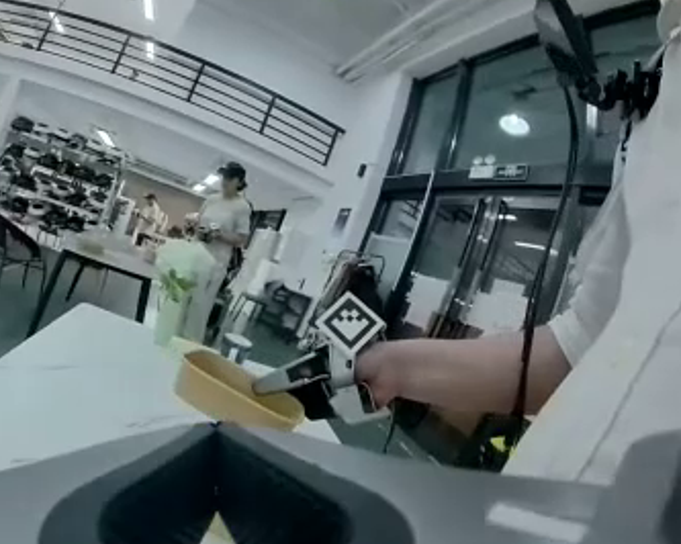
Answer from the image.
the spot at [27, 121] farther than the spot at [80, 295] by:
0.6 m.
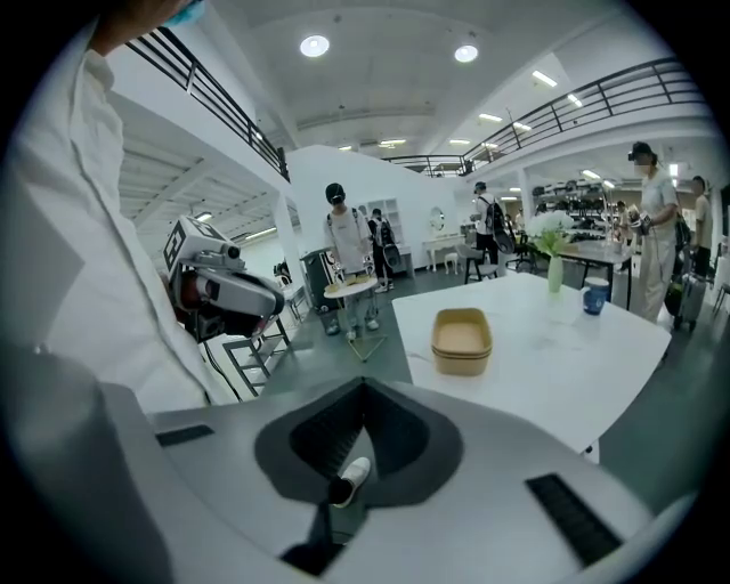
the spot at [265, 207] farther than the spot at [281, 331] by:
1.3 m.
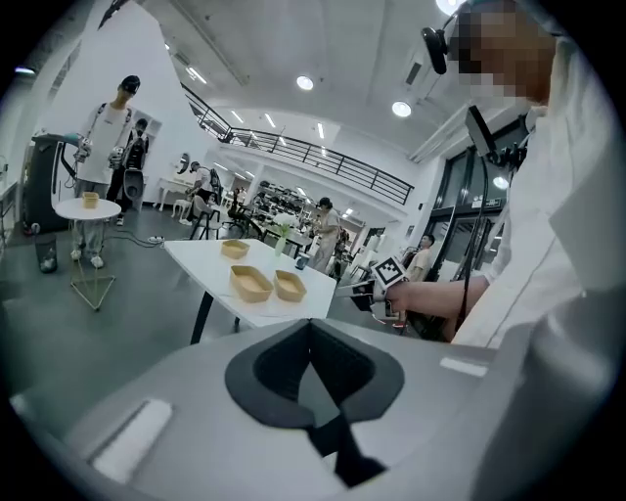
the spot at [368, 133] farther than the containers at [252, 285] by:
3.5 m.
